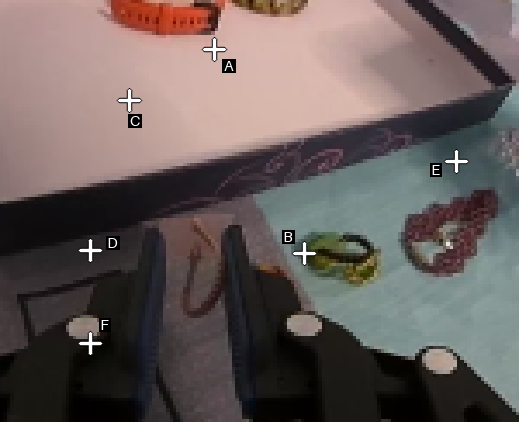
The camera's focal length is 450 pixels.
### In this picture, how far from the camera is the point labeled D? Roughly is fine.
0.16 meters

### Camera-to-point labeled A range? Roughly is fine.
0.24 meters

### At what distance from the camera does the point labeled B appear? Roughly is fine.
0.18 meters

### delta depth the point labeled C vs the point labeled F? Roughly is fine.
0.13 meters

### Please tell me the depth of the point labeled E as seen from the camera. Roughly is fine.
0.24 meters

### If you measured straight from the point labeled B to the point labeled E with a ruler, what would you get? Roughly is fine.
0.12 meters

